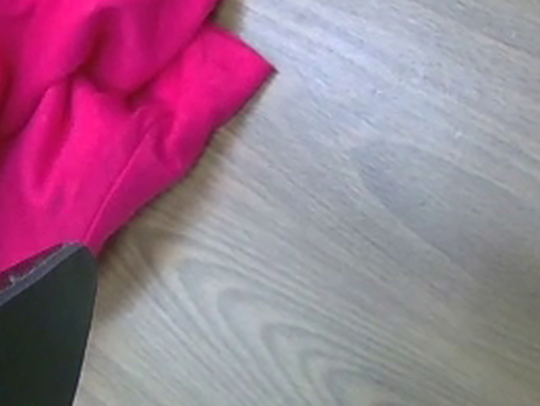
In this image, is the point at [288, 218] over 60 centimeters away from the camera?
No
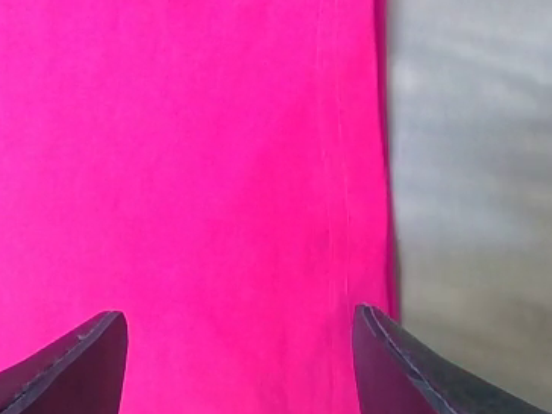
In this image, is the point at [46, 317] over 20 centimeters away from the camera?
Yes
